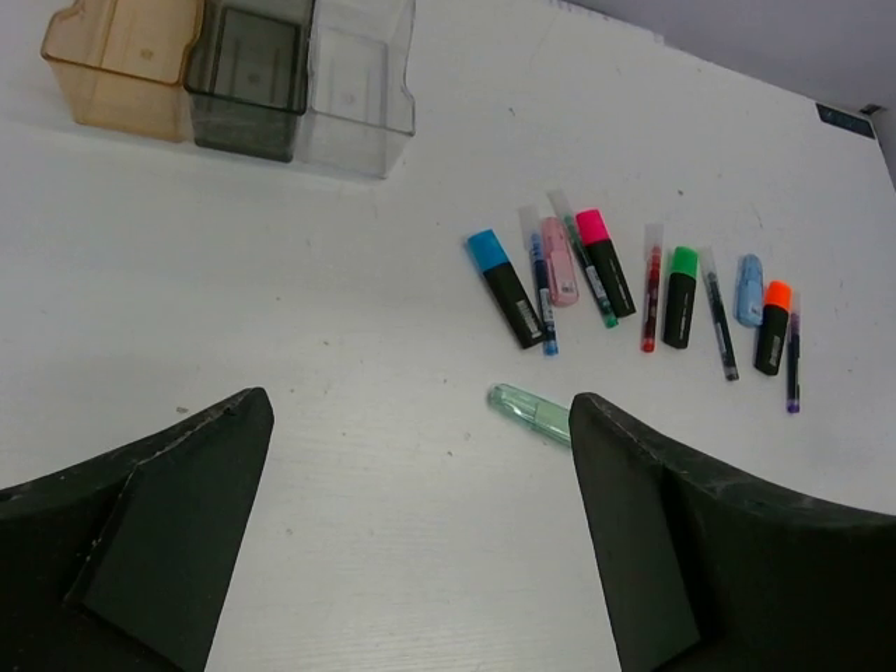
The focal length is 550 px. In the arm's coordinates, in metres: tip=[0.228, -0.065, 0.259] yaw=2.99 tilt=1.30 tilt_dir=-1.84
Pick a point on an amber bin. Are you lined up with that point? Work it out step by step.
Amber bin: at (116, 55)
Going straight down, the gripper lands at: (295, 498)
Error right in the image ≈ -0.165 m
Error up in the image ≈ 0.307 m
Image right, in the arm's axes = (cos(yaw), sin(yaw)) = (cos(2.99), sin(2.99)) = (-0.989, 0.151)
Image up, in the arm's axes = (-sin(yaw), cos(yaw)) = (-0.151, -0.989)
Move = error right × image right + error up × image up = -0.165 × (-0.989, 0.151) + 0.307 × (-0.151, -0.989) = (0.117, -0.329) m
New position = tip + move = (0.228, -0.065) + (0.117, -0.329) = (0.345, -0.394) m
Distance to move = √(0.117² + (-0.329)²) = 0.349 m
Lined up (within 0.02 m)? 0.349 ≥ 0.02, so no
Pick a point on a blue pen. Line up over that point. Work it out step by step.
Blue pen: at (529, 223)
Going straight down, the gripper lands at: (295, 498)
Error right in the image ≈ 0.183 m
Error up in the image ≈ 0.251 m
Image right, in the arm's axes = (cos(yaw), sin(yaw)) = (cos(2.99), sin(2.99)) = (-0.989, 0.151)
Image up, in the arm's axes = (-sin(yaw), cos(yaw)) = (-0.151, -0.989)
Move = error right × image right + error up × image up = 0.183 × (-0.989, 0.151) + 0.251 × (-0.151, -0.989) = (-0.219, -0.221) m
New position = tip + move = (0.228, -0.065) + (-0.219, -0.221) = (0.009, -0.286) m
Distance to move = √((-0.219)² + (-0.221)²) = 0.311 m
Lined up to begin with (within 0.02 m)? 0.311 ≥ 0.02, so no
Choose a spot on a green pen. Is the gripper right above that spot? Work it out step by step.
Green pen: at (557, 199)
Going straight down, the gripper lands at: (295, 498)
Error right in the image ≈ 0.216 m
Error up in the image ≈ 0.284 m
Image right, in the arm's axes = (cos(yaw), sin(yaw)) = (cos(2.99), sin(2.99)) = (-0.989, 0.151)
Image up, in the arm's axes = (-sin(yaw), cos(yaw)) = (-0.151, -0.989)
Move = error right × image right + error up × image up = 0.216 × (-0.989, 0.151) + 0.284 × (-0.151, -0.989) = (-0.257, -0.248) m
New position = tip + move = (0.228, -0.065) + (-0.257, -0.248) = (-0.029, -0.313) m
Distance to move = √((-0.257)² + (-0.248)²) = 0.357 m
Lined up (within 0.02 m)? 0.357 ≥ 0.02, so no
